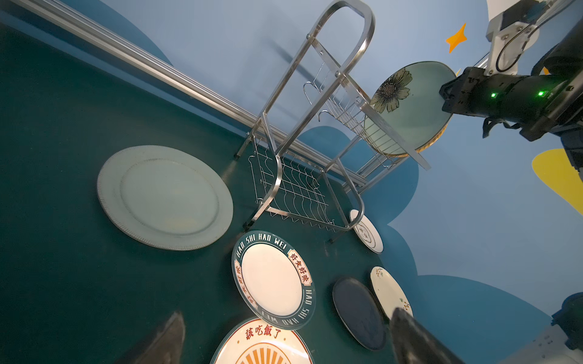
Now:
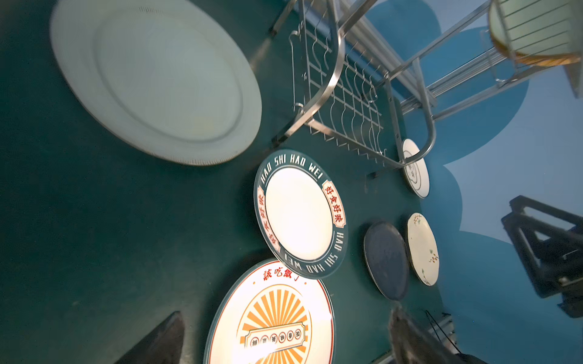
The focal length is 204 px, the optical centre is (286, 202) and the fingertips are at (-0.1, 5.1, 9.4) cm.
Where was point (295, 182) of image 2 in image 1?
[264, 253]
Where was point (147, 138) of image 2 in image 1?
[151, 236]
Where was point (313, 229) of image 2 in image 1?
[284, 289]
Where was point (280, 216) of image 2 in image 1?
[255, 281]
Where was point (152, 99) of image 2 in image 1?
[156, 211]
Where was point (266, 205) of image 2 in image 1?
[242, 273]
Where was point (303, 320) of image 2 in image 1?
out of view
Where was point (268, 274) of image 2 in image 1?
[250, 333]
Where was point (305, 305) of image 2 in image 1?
[288, 361]
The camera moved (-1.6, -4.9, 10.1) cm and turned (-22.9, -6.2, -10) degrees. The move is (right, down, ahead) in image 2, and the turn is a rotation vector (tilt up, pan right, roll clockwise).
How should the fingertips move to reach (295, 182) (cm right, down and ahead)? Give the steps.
In image 1: (264, 253)
Lens distortion: small, but non-square pixels can throw off triangulation
Depth ≈ 34.4 cm
Right of the camera ≈ 1.4 cm
Down from the camera ≈ -3.1 cm
From the fingertips = (right, down, depth) - fingertips = (1.4, -3.1, 34.4) - (-0.1, 5.1, 9.4) = (1.5, -8.2, 25.0) cm
Is that point where the fingertips would close? no
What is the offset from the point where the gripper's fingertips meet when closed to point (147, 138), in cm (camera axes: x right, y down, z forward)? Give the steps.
In image 1: (151, 236)
Lens distortion: small
Corrected for the turn = (151, 236) rotated by (22.9, 6.2, 10) degrees = (180, 132)
Parallax in x = 180 - 147 = 33 px
Pixels from centre = 180 - 286 = -106 px
Depth = (focal length · move right - pixels from centre · move ahead) / parallax = (204 · (-1.6) - (-106) · 10.1) / 33 = (-326.4 - (-1070.6)) / 33 = 744.2 / 33 = 22.6 cm
Right of the camera ≈ -15.5 cm
Down from the camera ≈ -6.7 cm
From the fingertips = (right, down, depth) - fingertips = (-15.5, -6.7, 22.6) - (-0.1, 5.1, 9.4) = (-15.4, -11.8, 13.2) cm
Is that point where the fingertips would close? no
